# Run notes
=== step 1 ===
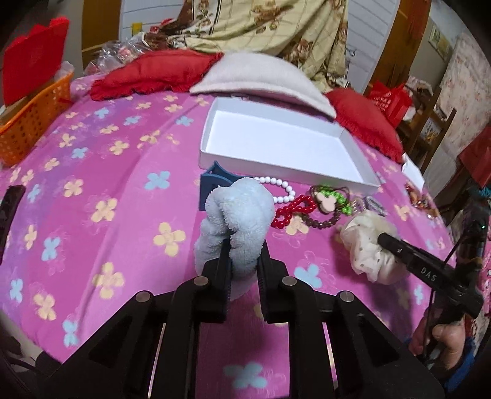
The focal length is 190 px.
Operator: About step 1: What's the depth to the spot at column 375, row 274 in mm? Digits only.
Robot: 162
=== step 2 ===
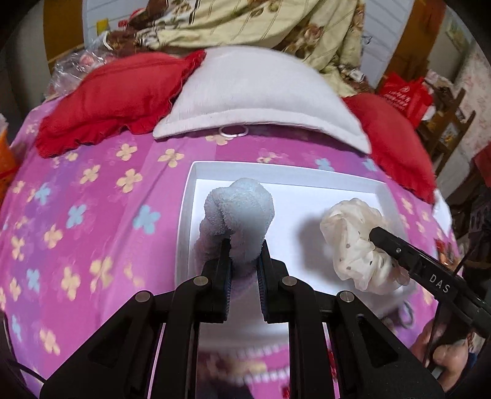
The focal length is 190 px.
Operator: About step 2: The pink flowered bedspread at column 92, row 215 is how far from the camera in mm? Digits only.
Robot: 194
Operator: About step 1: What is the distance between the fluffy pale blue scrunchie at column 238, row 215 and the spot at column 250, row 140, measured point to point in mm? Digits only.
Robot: 267
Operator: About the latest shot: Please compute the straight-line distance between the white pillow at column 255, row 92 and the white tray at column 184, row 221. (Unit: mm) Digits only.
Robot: 227
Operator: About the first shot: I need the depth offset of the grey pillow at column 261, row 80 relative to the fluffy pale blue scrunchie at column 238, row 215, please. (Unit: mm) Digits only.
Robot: 335
